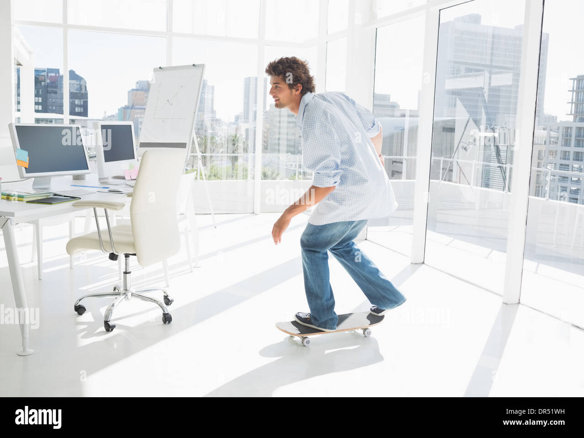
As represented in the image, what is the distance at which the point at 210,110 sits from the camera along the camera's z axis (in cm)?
736

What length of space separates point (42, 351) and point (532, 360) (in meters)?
2.58

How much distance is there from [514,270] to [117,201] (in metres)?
2.74

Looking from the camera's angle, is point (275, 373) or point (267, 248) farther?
point (267, 248)

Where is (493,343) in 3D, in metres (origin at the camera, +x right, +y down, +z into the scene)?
(1.15, 0.72, 3.05)

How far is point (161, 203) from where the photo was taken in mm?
3198

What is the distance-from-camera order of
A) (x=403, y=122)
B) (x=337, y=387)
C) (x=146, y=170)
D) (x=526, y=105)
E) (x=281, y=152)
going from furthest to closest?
(x=281, y=152) → (x=403, y=122) → (x=526, y=105) → (x=146, y=170) → (x=337, y=387)

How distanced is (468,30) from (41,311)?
3823 millimetres

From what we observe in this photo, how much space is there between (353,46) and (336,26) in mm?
1162

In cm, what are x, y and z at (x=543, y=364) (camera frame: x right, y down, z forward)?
(131, 76, 278)

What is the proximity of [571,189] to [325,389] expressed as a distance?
6.95 ft

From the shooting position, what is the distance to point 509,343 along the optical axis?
3.05 metres

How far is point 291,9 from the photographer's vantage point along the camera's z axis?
744cm

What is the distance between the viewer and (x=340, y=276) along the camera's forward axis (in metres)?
4.39

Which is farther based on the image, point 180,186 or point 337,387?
point 180,186

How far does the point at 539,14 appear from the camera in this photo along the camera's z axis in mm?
3524

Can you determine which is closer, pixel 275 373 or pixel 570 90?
pixel 275 373

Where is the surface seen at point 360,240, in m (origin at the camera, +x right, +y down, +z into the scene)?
(0.78, 0.24, 6.05)

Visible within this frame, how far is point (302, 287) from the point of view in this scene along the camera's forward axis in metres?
4.08

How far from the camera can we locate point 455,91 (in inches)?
177

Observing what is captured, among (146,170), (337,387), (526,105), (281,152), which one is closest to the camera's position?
(337,387)

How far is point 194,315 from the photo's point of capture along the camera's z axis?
3.40 meters

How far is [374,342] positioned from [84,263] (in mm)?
2829
